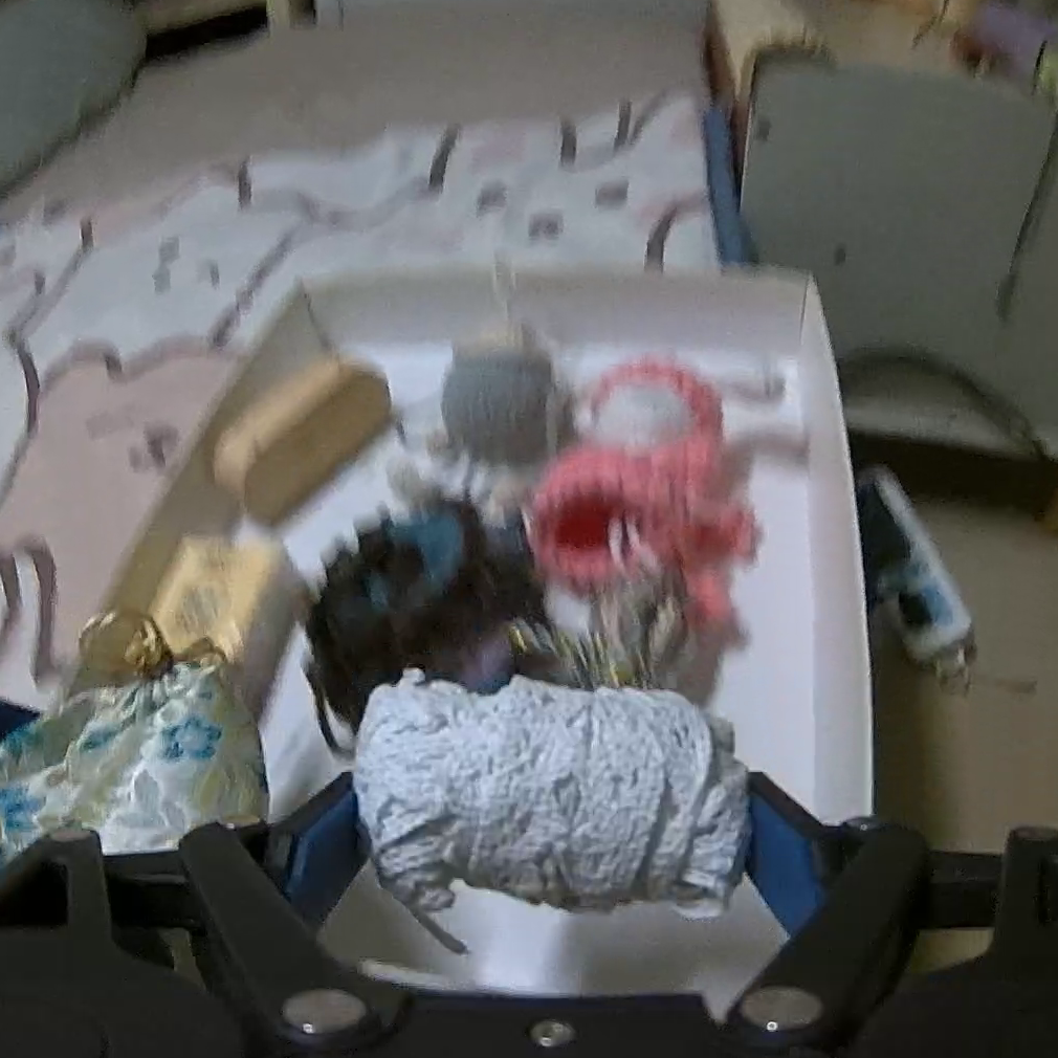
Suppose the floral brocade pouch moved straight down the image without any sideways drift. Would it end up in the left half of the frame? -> yes
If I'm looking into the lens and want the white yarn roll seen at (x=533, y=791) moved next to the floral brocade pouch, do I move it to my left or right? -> right
